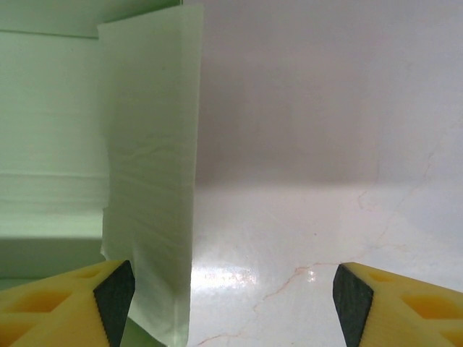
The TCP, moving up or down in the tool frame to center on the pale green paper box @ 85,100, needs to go 48 millimeters up.
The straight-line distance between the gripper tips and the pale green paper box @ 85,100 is 86 millimeters.
